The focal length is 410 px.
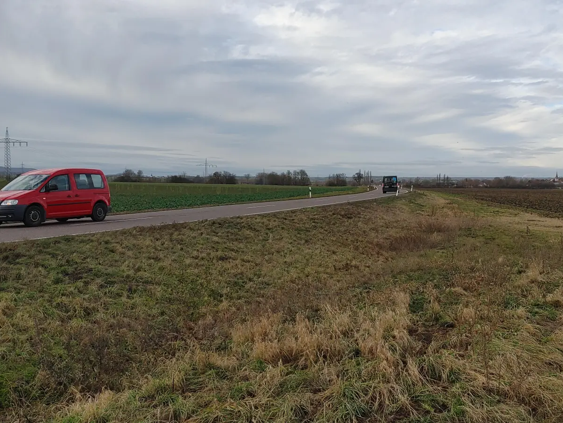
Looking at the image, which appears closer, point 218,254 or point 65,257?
point 65,257

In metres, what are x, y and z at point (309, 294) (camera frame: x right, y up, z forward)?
(0.58, -1.68, 8.21)

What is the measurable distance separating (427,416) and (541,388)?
1.08 m

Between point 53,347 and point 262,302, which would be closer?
point 53,347

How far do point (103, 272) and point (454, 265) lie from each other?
791cm

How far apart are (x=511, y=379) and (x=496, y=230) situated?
17.0 metres

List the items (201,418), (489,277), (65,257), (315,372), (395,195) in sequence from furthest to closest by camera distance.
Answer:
1. (395,195)
2. (65,257)
3. (489,277)
4. (315,372)
5. (201,418)

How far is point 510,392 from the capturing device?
11.5ft

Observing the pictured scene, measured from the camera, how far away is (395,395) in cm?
365

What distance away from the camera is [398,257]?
13.8 metres

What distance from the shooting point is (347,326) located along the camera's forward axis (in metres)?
5.46

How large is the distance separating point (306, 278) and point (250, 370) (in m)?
7.04

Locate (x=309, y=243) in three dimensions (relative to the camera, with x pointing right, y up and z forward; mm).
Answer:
(1150, -1280, 16367)

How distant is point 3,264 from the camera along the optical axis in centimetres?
828

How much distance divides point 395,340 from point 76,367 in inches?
154

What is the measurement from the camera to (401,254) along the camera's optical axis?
14.3 meters

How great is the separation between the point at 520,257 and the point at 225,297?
24.4 ft

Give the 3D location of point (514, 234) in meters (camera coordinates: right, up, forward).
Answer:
(9.79, -0.98, 16.87)

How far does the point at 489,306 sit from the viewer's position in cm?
583

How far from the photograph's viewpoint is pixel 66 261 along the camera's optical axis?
922 cm

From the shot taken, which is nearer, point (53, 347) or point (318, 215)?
point (53, 347)

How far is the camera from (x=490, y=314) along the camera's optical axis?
552 cm

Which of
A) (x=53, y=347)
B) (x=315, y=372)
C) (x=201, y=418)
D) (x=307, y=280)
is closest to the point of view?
(x=201, y=418)
